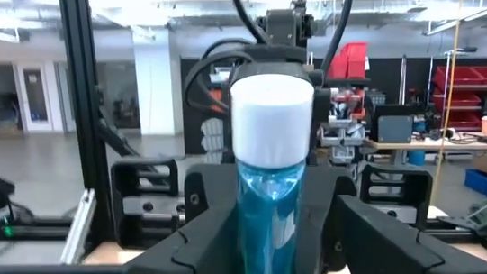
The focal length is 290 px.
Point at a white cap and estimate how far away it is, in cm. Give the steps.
Pixel: (272, 96)
Opposite edges: (272, 74), (272, 168)
Apparent size = 168 − 74 = 94 px
True size ≈ 2.8 cm
Distance = focal length × true size ÷ apparent size = 290 × 2.8 ÷ 94 = 8.6 cm
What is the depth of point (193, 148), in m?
4.295
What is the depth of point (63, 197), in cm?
268.9
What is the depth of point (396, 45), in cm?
445.6
